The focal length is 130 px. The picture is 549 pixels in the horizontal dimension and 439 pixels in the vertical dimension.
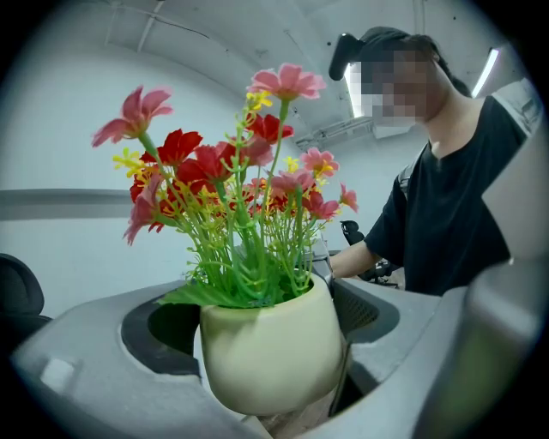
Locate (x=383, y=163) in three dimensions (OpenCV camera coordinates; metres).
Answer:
(2.212, -1.071, 1.993)

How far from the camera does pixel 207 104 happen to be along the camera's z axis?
109.2cm

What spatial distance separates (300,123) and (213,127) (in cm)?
184.3

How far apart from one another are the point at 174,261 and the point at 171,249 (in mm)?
100

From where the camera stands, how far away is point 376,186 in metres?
2.135

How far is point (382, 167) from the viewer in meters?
2.025

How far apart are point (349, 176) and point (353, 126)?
1.073 metres

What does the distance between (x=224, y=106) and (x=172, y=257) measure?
5.847 feet

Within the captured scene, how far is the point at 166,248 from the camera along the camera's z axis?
33.10 inches

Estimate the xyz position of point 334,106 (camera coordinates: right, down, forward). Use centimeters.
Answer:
(111.9, -198.2, 176.5)

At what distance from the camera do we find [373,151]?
6.881 ft

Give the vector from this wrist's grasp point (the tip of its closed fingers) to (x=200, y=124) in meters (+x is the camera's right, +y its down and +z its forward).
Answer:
(-0.727, -0.976, 0.919)

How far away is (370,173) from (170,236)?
3263mm

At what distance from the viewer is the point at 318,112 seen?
1958mm

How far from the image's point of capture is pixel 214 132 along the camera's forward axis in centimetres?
115.4

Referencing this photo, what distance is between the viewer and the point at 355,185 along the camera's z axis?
7.861 ft

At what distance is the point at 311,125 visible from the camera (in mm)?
2315

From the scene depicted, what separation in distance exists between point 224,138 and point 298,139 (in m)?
2.101

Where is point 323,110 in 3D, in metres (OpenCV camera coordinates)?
(0.940, -1.965, 1.881)
